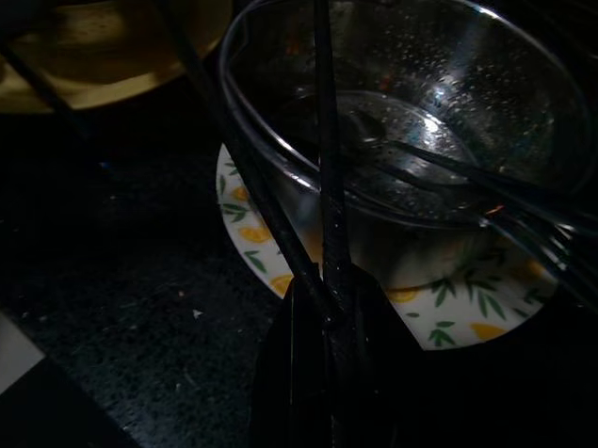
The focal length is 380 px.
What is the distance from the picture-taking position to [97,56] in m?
0.224

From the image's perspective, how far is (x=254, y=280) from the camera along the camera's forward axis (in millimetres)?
172

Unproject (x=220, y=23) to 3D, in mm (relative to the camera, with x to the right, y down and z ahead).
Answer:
(-50, -129, 241)

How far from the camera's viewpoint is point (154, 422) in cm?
14.0

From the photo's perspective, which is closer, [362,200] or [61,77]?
[362,200]

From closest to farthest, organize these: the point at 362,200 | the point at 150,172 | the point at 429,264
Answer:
the point at 362,200, the point at 429,264, the point at 150,172

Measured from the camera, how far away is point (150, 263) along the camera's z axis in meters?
0.171

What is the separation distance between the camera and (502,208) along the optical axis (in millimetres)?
120

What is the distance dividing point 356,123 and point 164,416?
0.564 ft

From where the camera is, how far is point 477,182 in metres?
0.127

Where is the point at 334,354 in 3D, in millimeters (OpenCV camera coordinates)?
(7, 26, 76)

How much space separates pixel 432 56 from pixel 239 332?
175 mm

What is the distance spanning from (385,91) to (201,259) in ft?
0.487

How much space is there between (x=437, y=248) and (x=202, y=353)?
0.100 metres

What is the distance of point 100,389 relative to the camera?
143mm

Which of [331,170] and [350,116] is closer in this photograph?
[331,170]

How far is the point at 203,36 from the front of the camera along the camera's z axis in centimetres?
23.5
